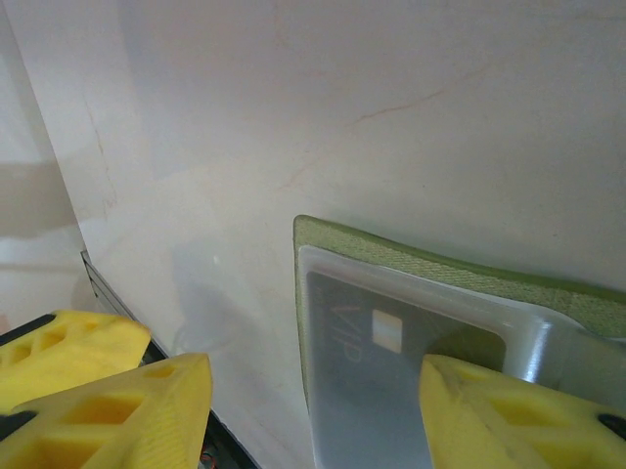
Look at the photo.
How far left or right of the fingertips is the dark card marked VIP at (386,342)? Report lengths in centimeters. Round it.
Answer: Right: 2 cm.
